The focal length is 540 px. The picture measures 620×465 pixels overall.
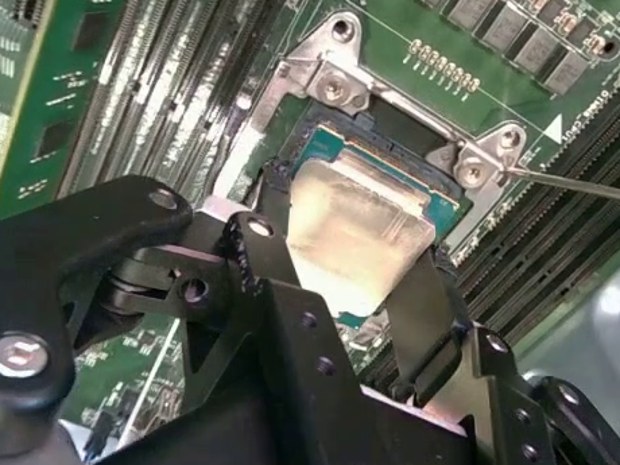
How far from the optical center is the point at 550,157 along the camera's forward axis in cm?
15.5

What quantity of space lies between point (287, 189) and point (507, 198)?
7.1 centimetres

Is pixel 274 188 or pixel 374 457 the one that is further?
pixel 274 188

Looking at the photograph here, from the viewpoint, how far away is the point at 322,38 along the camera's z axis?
139mm

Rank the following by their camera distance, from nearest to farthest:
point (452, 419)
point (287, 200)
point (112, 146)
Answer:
point (452, 419) → point (287, 200) → point (112, 146)

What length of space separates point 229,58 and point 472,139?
70 millimetres

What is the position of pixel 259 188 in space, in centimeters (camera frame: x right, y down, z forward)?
(-1.3, -1.1, 13.5)

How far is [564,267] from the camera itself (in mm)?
174

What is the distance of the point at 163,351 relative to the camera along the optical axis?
7.81 inches

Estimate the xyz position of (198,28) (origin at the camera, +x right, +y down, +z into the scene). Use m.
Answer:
(-0.028, -0.051, 0.138)

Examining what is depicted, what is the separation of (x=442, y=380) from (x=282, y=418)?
5.8 centimetres

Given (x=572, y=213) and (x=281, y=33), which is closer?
(x=281, y=33)

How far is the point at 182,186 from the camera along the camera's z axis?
0.16 metres

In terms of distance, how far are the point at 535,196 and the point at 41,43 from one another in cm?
13.5

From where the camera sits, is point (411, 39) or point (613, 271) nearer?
point (411, 39)

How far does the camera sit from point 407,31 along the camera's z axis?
0.453ft

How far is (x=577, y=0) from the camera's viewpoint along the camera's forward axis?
0.13 m

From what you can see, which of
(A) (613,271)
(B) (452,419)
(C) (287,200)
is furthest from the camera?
(A) (613,271)

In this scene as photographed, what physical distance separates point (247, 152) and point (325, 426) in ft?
0.34

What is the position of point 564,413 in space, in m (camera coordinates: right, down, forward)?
(0.051, 0.036, 0.103)

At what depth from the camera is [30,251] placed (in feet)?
0.25

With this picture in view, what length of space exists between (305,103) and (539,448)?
0.333 ft

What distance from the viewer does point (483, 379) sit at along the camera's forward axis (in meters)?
0.10
